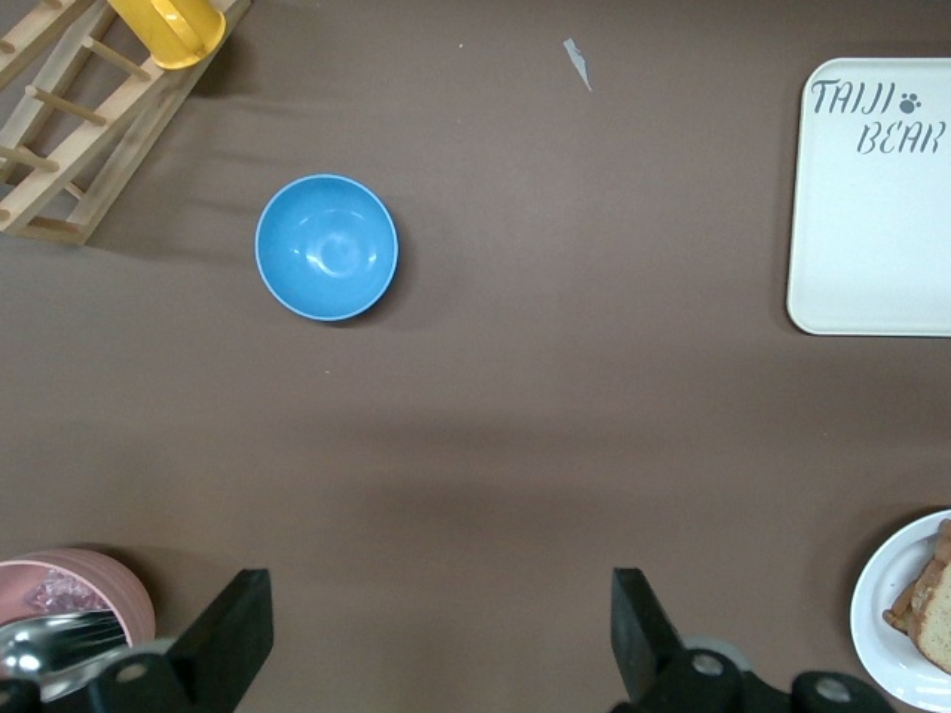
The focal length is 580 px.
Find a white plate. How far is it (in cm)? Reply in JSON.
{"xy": [870, 259], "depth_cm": 57.4}
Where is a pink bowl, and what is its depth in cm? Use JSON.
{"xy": [97, 571], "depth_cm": 57.0}
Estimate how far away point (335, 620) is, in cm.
63.4
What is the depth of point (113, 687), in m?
0.099
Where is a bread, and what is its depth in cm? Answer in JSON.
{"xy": [919, 612], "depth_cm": 56.3}
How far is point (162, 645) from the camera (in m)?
0.639
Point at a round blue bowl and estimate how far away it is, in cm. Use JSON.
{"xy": [324, 241], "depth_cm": 57.2}
